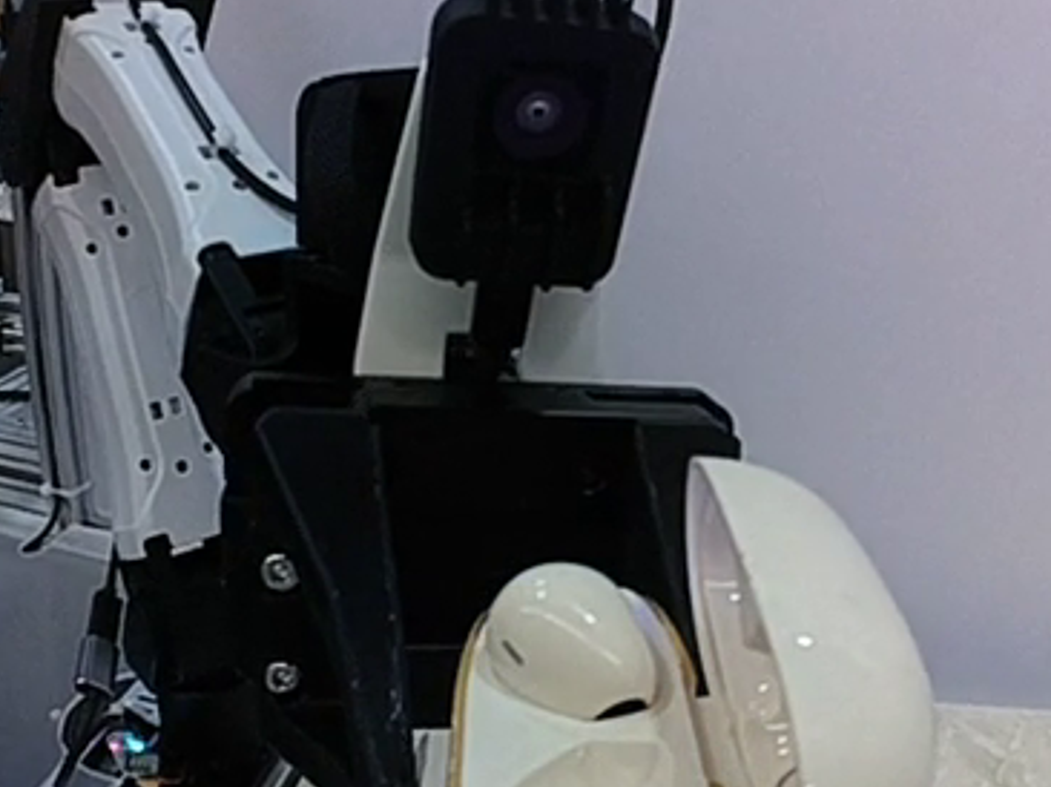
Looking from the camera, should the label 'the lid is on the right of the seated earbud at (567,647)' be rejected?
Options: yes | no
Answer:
no
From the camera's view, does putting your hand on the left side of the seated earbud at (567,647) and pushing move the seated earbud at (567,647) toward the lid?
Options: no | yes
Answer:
yes
